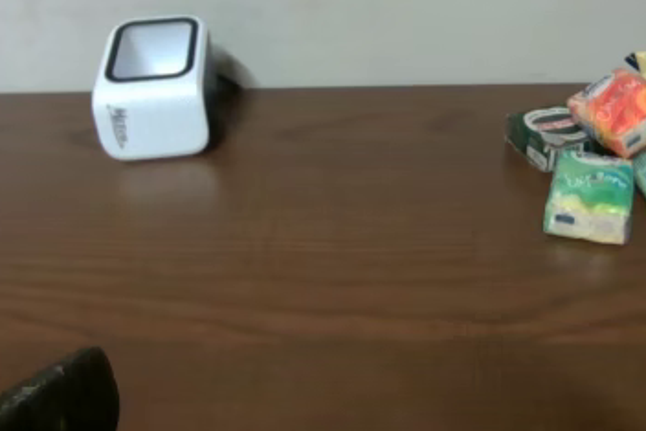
the teal packet at [590, 197] grasp width = 50 millimetres
